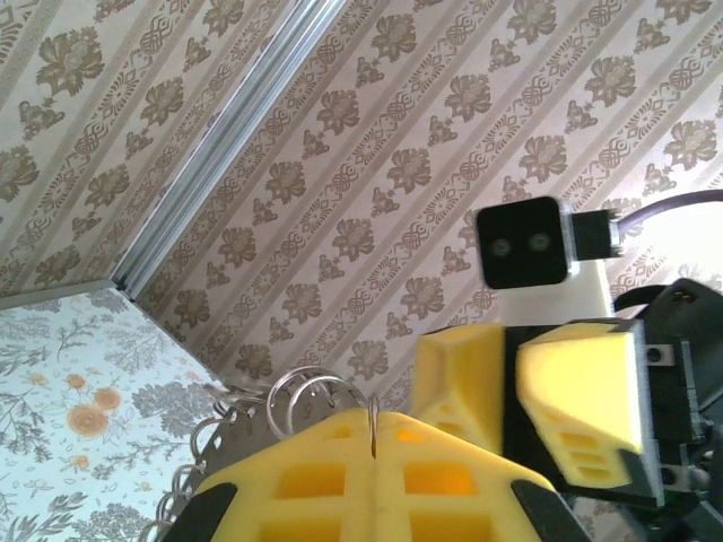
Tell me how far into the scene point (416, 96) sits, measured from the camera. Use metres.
Its depth is about 0.653 metres.
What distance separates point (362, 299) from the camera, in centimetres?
70.1 centimetres, roughly.
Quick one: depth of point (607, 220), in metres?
Maybe 0.198 metres.
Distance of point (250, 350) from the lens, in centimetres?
It's roughly 74.2 centimetres from the lens.
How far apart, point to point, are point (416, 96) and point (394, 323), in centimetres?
I get 34.7 centimetres.
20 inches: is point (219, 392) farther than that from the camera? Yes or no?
yes
